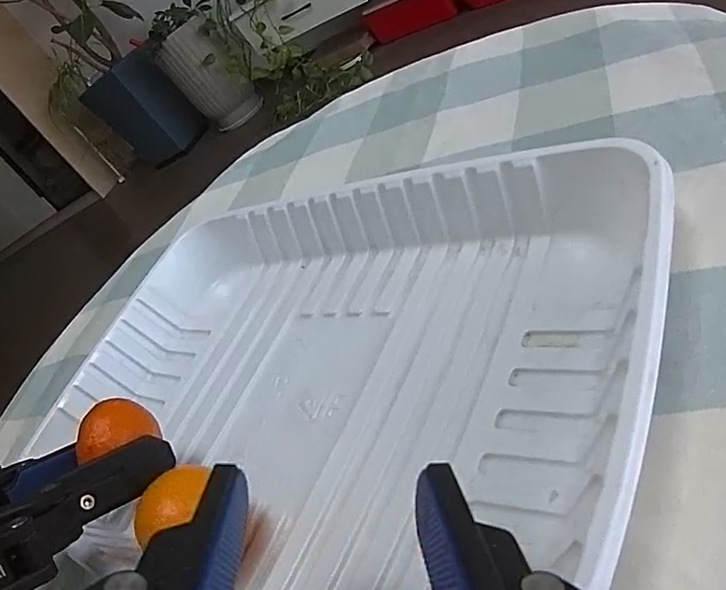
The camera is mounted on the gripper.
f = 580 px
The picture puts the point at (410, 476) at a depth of 17 cm.
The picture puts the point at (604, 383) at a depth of 15 cm.
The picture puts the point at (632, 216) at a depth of 18 cm.
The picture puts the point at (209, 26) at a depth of 203 cm.
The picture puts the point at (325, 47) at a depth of 215 cm.
